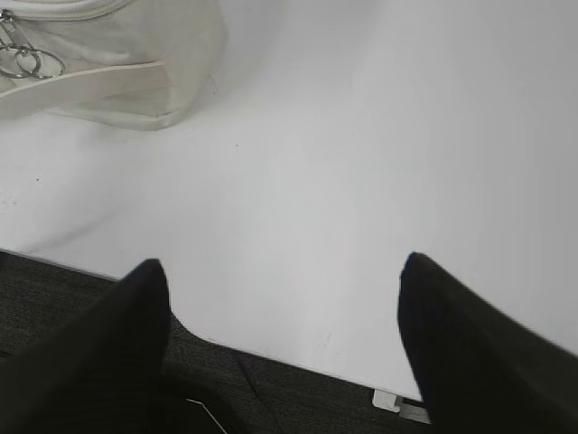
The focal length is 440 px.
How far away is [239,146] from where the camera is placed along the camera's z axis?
353 millimetres

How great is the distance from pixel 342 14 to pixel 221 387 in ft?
2.568

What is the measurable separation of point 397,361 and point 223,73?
26.4 centimetres

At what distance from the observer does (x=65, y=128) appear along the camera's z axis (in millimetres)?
365

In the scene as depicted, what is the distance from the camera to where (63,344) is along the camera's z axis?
0.259 feet

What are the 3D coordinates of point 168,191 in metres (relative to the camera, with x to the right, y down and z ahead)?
(-0.094, -0.007, 0.340)

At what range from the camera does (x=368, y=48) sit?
1.270 ft

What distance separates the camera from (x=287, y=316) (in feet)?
0.985

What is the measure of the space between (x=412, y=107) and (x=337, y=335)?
192mm

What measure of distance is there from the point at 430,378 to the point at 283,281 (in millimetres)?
211

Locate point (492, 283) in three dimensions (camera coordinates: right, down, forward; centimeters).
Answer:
(13.8, 5.7, 30.4)

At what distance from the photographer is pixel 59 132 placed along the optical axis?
1.191 ft

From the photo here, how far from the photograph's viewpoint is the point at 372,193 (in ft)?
1.093

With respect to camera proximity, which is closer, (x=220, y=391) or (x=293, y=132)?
(x=293, y=132)

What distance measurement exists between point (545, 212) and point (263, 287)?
21.1 cm

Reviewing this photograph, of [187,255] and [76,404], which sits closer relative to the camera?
[76,404]

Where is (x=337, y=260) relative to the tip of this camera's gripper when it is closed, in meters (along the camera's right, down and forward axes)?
(0.034, 0.017, 0.193)

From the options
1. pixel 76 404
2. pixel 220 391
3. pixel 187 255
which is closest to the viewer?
pixel 76 404

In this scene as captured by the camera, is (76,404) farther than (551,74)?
No

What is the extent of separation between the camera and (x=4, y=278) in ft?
3.291

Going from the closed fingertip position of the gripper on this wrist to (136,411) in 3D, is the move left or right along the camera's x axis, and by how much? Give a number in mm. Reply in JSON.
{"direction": "left", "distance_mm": 32}

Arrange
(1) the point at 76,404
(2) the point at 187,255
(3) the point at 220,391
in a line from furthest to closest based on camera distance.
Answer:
(3) the point at 220,391, (2) the point at 187,255, (1) the point at 76,404

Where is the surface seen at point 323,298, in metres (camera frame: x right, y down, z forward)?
(0.022, 0.067, 0.304)

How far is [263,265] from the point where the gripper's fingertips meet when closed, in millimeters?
195

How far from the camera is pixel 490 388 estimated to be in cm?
7.4

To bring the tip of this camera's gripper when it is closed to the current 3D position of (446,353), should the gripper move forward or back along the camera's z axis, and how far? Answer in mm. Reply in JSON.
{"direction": "back", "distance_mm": 29}

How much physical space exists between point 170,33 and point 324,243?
17.6cm
